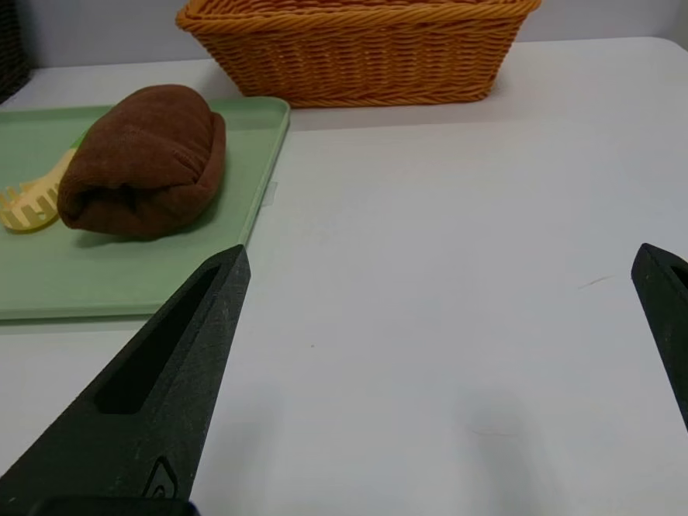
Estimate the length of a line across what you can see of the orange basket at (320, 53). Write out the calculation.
Physical size ≈ 24.3 cm
Edge pixels: (210, 53), (506, 53)
Size in pixels = 506 - 210 = 296 px
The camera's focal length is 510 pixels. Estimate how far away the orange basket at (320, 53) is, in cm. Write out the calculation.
Depth = focal length * physical size / size in pixels = 510 * 24.3 / 296 = 41.9 cm
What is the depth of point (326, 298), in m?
0.27
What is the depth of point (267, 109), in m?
0.45
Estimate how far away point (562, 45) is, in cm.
55.9
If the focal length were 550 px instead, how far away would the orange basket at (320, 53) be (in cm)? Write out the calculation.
Depth = focal length * physical size / size in pixels = 550 * 24.3 / 296 = 45.2 cm
